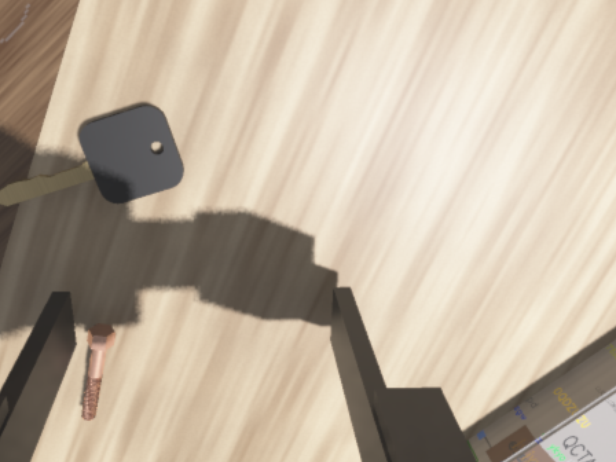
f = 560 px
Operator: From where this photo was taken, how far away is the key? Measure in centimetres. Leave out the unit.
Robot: 16.9
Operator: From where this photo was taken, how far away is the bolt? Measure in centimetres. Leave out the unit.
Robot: 18.6
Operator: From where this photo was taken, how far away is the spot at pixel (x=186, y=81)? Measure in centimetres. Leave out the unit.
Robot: 16.5
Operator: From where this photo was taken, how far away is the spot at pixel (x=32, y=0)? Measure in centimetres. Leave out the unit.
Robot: 15.8
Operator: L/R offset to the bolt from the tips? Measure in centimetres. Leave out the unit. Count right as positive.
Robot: -3.6
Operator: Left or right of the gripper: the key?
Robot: left
